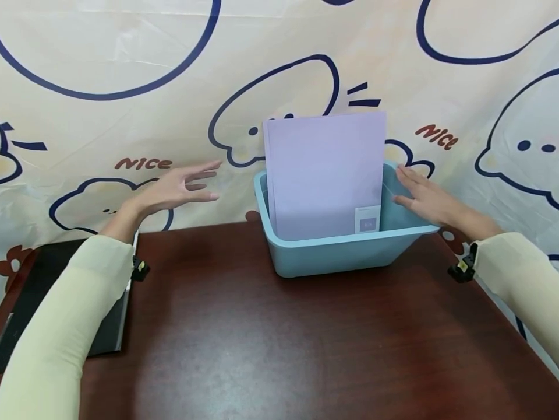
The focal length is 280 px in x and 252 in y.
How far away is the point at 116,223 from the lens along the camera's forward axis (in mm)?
381

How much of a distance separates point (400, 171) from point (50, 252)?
2.687 ft

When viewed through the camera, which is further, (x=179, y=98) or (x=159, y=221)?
(x=159, y=221)

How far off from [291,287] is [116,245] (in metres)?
0.366

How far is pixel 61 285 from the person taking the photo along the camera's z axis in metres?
0.313

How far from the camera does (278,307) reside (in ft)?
1.832

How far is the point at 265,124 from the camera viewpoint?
0.574 metres

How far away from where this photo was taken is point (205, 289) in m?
0.573

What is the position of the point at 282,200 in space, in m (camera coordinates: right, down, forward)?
(0.005, -0.023, 0.624)

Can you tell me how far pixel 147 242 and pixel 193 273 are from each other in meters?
0.161

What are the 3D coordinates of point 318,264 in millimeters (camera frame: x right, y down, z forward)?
(76, 120, 566)

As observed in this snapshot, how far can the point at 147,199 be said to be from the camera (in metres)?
0.414

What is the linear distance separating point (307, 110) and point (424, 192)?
0.931 feet

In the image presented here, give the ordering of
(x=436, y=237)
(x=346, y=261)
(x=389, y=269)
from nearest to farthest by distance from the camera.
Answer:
(x=346, y=261) < (x=389, y=269) < (x=436, y=237)

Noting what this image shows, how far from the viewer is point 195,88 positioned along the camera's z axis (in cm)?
40.7

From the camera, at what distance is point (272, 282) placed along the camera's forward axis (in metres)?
0.600

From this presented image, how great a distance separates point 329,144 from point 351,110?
3.40 inches

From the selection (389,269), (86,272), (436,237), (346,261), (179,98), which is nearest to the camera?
(86,272)

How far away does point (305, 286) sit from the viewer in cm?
59.8

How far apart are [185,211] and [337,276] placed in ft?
1.292

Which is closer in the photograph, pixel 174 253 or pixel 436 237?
pixel 174 253

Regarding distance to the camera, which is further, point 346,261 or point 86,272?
point 346,261

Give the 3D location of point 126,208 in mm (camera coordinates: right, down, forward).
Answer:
(-231, -2, 399)
